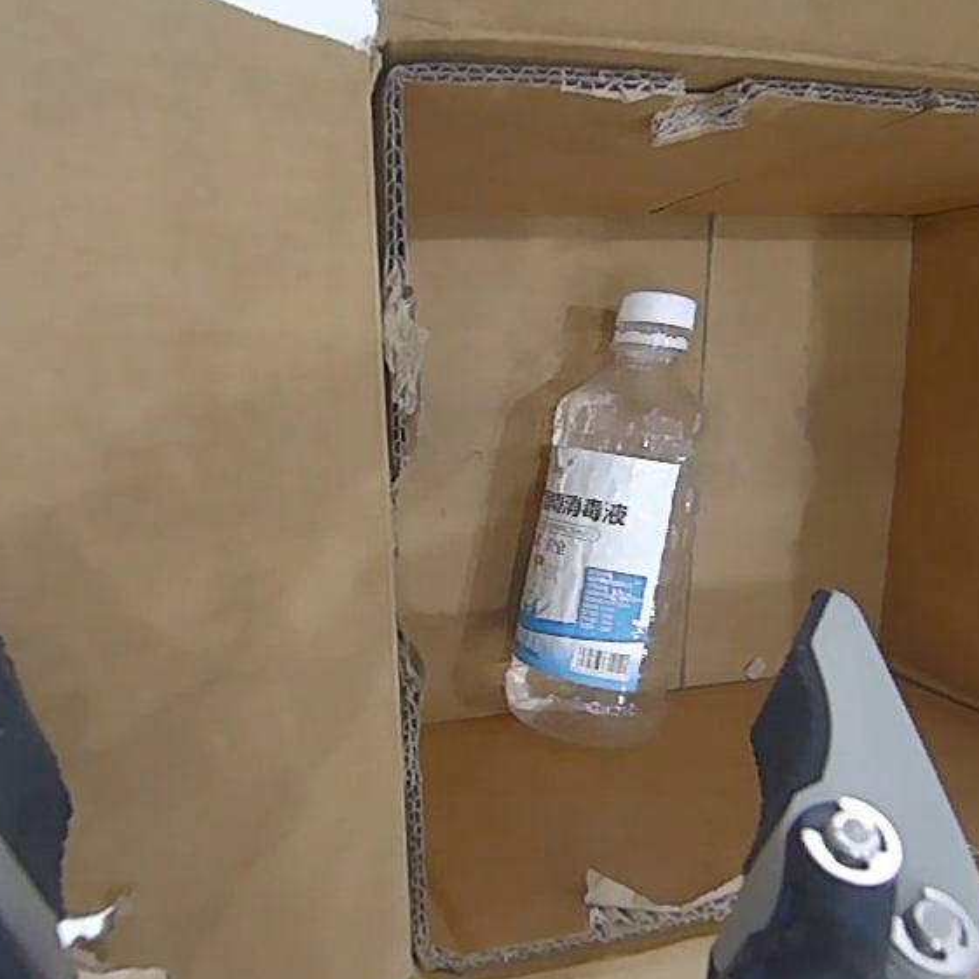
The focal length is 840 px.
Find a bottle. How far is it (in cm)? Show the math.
Pixel: (608, 566)
Edges: (578, 743), (662, 291)
Apparent span = √((662 - 578)² + (743 - 291)²) = 460 px
True span ≈ 18.2 cm
Distance from the camera = focal length × true span / apparent span = 840 × 18.2 / 460 = 33.2 cm
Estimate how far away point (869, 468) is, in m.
0.403
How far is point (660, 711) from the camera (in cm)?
34.9
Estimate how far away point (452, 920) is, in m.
0.243
